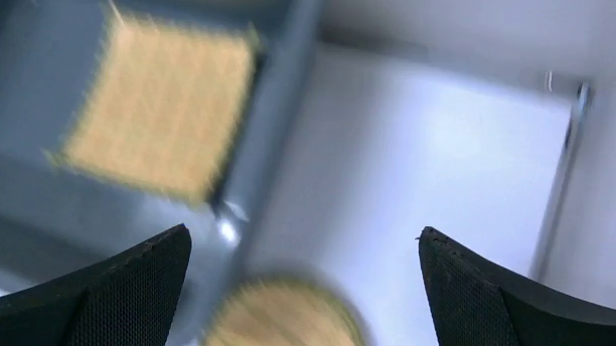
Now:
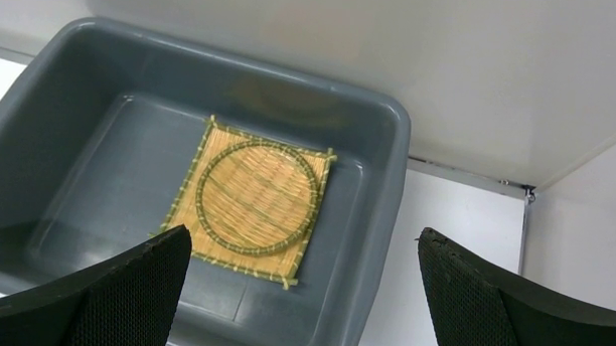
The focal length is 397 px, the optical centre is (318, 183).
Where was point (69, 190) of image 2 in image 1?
out of view
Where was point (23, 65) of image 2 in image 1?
out of view
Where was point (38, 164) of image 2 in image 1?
out of view
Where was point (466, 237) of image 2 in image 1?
[474, 157]
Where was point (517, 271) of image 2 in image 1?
[547, 205]
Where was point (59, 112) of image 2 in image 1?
out of view
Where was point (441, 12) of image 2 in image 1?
out of view
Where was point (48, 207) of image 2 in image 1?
out of view
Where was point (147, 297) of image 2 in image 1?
on the gripper
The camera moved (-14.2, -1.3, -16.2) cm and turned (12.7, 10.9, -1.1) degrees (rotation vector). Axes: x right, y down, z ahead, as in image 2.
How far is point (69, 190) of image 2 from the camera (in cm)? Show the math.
In image 1: out of view, so can't triangulate
Estimated depth ≈ 59.9 cm
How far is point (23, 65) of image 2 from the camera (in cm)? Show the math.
In image 1: out of view, so can't triangulate
Estimated depth ≈ 69.8 cm
